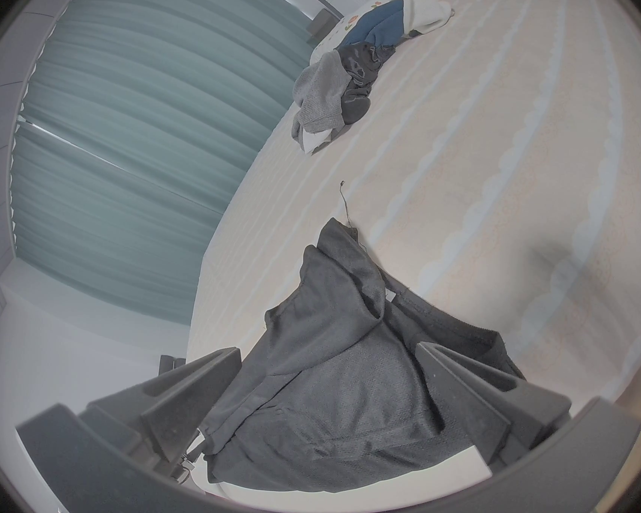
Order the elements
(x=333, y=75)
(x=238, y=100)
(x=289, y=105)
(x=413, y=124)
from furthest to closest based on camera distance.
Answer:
1. (x=289, y=105)
2. (x=238, y=100)
3. (x=333, y=75)
4. (x=413, y=124)

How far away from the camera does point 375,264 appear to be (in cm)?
17.3

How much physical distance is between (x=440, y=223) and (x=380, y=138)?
167 mm

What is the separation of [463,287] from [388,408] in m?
0.100

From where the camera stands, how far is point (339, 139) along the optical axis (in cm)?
32.8

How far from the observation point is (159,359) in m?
1.624

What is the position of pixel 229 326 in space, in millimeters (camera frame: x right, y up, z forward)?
(-220, -169, 433)

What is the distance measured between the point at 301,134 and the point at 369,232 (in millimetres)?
356

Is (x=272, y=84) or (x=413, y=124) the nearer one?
(x=413, y=124)

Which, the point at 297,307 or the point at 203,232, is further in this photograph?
the point at 203,232

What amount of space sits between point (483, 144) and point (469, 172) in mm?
34

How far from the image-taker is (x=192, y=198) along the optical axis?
1.366 m

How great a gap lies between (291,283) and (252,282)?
15.9 centimetres

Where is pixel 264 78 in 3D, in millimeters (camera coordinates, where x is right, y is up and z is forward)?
(-402, 1255, 1038)

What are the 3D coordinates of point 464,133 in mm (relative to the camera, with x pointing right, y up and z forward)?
(142, 120, 142)

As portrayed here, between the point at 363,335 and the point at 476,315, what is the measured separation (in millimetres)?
85

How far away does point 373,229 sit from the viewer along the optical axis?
19.9 cm

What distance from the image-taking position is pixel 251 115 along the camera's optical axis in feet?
3.854

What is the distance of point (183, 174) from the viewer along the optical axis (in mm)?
1234

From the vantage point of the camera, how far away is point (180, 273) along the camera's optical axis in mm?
1689

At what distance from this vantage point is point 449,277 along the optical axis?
12.6 cm

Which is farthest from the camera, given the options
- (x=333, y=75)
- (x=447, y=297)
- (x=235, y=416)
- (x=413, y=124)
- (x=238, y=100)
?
(x=238, y=100)

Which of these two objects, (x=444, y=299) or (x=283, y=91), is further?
(x=283, y=91)
